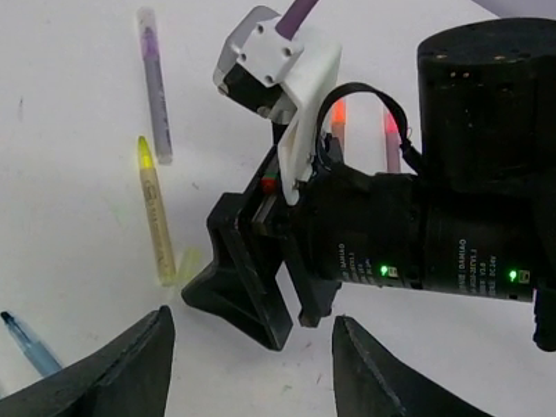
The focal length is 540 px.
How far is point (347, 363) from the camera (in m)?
0.12
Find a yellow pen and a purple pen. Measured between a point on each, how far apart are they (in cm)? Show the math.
Yellow pen: pixel (158, 223), depth ≈ 37.3 cm
Purple pen: pixel (145, 14), depth ≈ 41.1 cm
Offset across the image ≈ 16.3 cm
Depth offset = 41.1 - 37.3 = 3.8 cm
Total distance = √(offset across the image² + depth offset²) = √(16.3² + 3.8²) = 16.7 cm
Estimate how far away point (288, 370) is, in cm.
40.9
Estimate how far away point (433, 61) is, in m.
0.20
